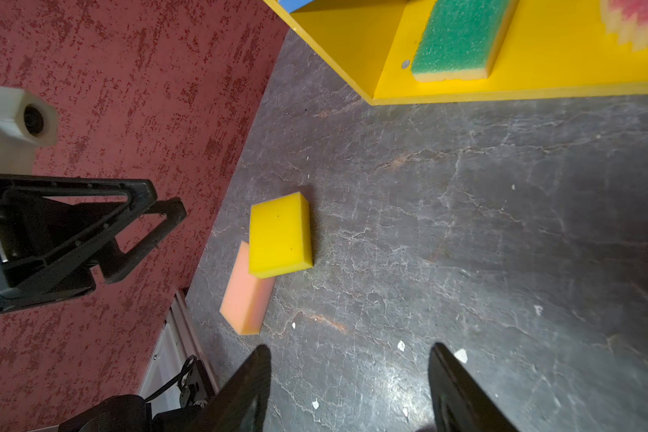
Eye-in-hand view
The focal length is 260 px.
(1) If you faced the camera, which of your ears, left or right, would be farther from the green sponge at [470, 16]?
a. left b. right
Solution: b
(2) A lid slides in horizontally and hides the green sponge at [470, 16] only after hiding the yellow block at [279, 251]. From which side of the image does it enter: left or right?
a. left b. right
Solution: a
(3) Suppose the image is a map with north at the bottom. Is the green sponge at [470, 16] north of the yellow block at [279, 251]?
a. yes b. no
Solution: b
